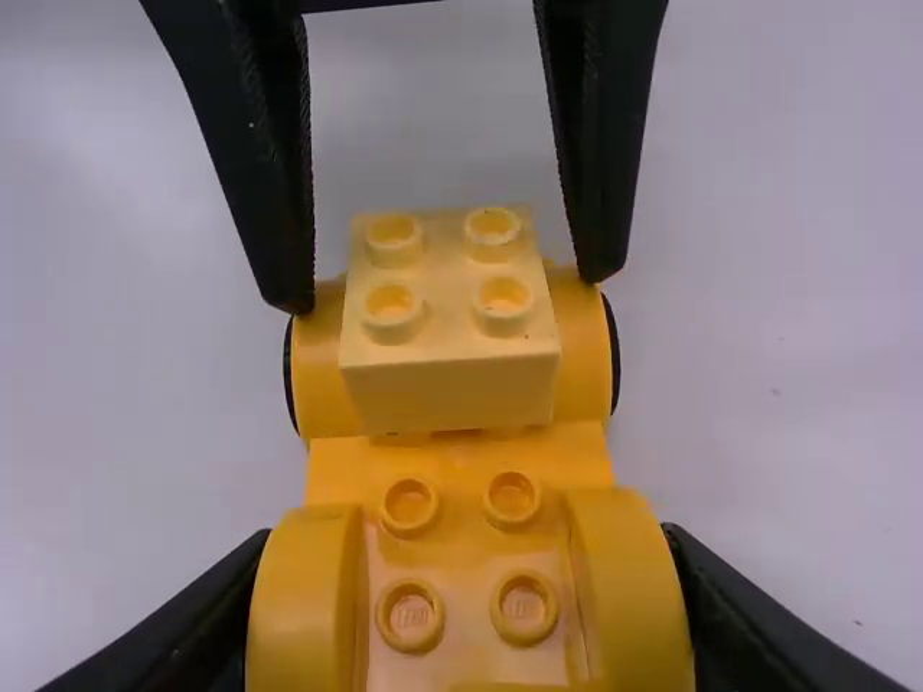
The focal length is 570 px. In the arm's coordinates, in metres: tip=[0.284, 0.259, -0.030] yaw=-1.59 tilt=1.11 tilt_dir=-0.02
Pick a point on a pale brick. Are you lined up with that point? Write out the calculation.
Pale brick: pixel (450, 325)
Going straight down, the gripper lands at: (467, 559)
Gap right in the image ≈ -0.001 m
Gap up in the image ≈ 0.026 m
Image right, in the arm's axes = (cos(yaw), sin(yaw)) = (cos(-1.59), sin(-1.59)) = (-0.019, -1.000)
Image up, in the arm's axes = (-sin(yaw), cos(yaw)) = (1.000, -0.019)
Move = gap right · image right + gap up · image up = -0.001 · (-0.019, -1.000) + 0.026 · (1.000, -0.019) = (0.026, 0.001) m
Goal = tip + move = (0.284, 0.259) + (0.026, 0.001) = (0.310, 0.260) m
Distance to move = √(0.026² + 0.001²) = 0.026 m
Lined up (within 0.02 m)? 0.026 ≥ 0.02, so no
